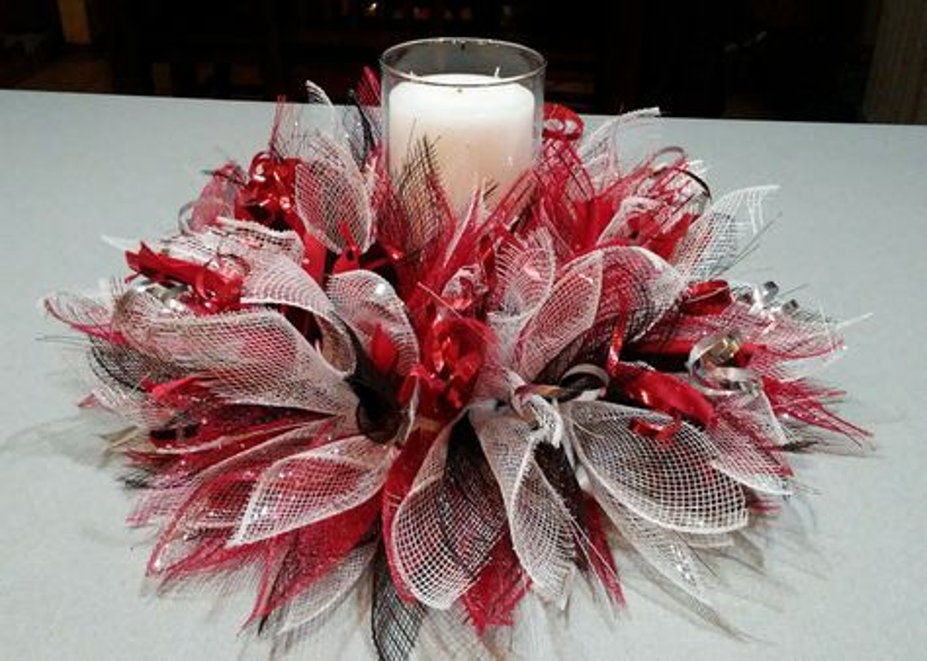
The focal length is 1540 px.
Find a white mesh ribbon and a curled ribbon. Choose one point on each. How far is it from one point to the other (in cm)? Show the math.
White mesh ribbon: pixel (241, 356), depth ≈ 80.2 cm
Curled ribbon: pixel (192, 276), depth ≈ 87.3 cm
Gap in the image plane ≈ 5.8 cm
Depth gap = 87.3 - 80.2 = 7.1 cm
Total distance = √(gap in the image plane² + depth gap²) = √(5.8² + 7.1²) = 9.2 cm
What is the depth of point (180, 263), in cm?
88.0
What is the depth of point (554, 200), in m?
0.92
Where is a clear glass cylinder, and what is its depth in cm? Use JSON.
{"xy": [464, 110], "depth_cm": 91.0}
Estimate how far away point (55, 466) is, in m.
0.88
